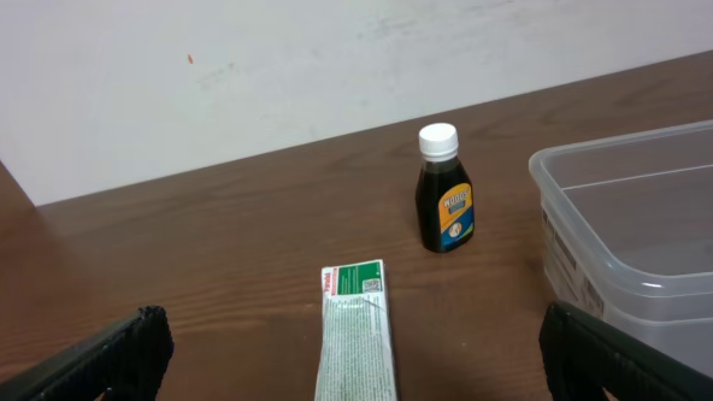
the container at (634, 188) side-to-side offset from the jaws = 8.2 in right
fingertip approach distance the container at (634, 188) = 7.1 in
end effector to the small dark bottle axial = 8.4 in
the small dark bottle horizontal offset from tool tip = 3.1 in right
